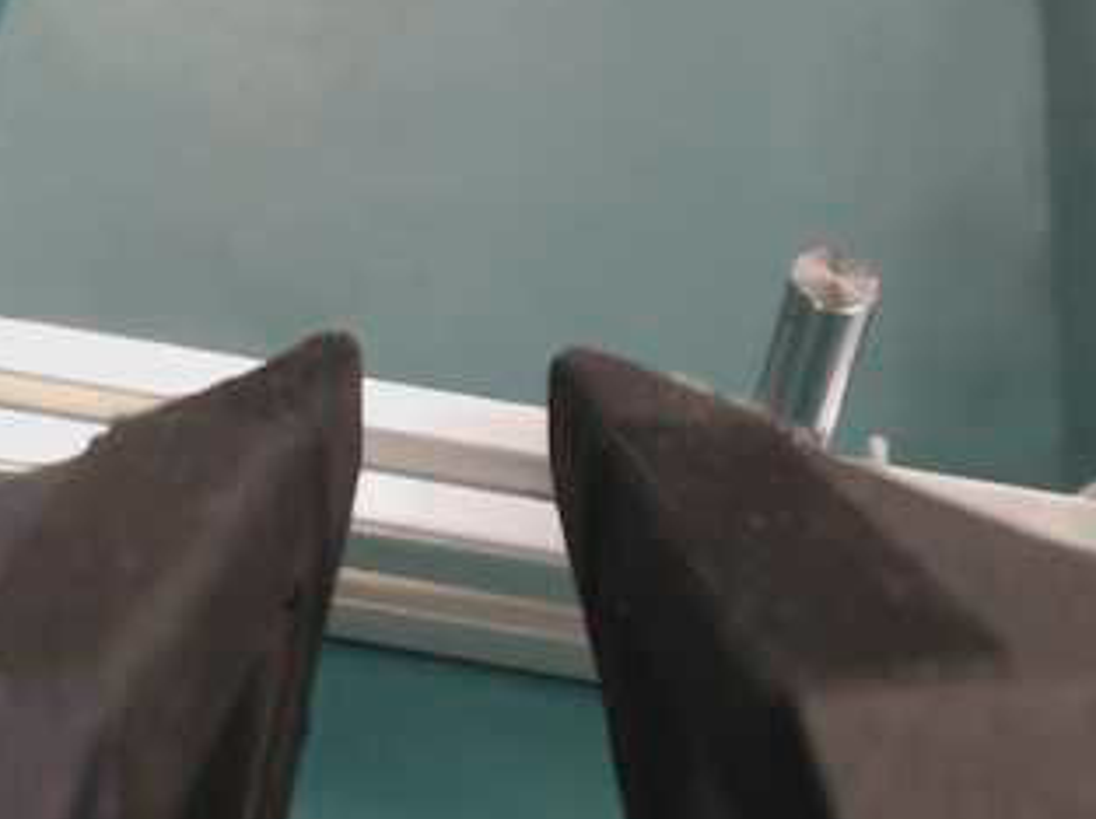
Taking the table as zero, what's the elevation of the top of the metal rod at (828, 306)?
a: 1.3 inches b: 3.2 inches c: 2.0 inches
b
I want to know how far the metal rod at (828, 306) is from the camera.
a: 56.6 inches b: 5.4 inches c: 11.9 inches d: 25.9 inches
c
